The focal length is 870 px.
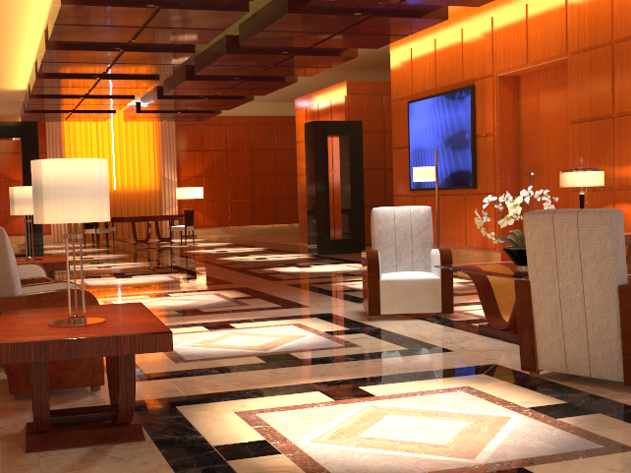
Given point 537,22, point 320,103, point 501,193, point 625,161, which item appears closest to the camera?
point 625,161

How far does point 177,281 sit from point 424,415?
7.83 m

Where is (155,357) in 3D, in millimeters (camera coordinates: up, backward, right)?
(-838, -5982, -1107)

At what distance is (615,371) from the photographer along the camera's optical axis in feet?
15.2

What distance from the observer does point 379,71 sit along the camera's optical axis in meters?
21.9

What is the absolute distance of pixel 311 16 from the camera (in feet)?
35.1

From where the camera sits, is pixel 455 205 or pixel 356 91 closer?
pixel 455 205

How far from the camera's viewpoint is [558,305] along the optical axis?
4806 mm

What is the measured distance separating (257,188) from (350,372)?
2279 cm

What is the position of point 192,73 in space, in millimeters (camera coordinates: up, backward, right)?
(2984, -15925, -2260)

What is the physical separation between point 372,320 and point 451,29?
683 centimetres

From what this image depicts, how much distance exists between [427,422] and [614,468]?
964mm

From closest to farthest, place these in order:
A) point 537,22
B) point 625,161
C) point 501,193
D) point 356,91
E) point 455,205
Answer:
point 625,161 → point 537,22 → point 501,193 → point 455,205 → point 356,91

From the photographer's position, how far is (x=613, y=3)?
973cm

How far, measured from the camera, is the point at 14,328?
3774mm

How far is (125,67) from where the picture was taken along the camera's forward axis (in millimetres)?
14086

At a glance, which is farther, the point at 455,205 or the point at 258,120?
the point at 258,120

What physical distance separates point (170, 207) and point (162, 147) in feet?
6.18

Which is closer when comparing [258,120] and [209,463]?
[209,463]

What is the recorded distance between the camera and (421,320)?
7.46 meters

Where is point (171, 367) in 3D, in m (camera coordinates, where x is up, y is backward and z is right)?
(-0.85, -5.61, -0.94)

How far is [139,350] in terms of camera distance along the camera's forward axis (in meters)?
3.53

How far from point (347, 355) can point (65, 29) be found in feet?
22.8
